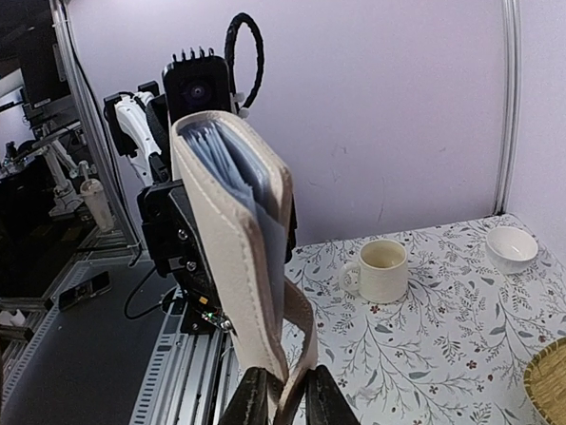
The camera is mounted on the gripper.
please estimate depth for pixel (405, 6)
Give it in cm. 55.8 centimetres from the camera.
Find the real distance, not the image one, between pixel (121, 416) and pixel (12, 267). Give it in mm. Around 3078 millimetres, point to point.
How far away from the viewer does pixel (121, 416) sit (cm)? 42.0 centimetres from the camera.
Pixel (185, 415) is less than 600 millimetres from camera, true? yes
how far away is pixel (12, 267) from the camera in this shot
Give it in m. Estimated at 2.372 metres.
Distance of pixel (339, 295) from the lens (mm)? Close to 613 millimetres.
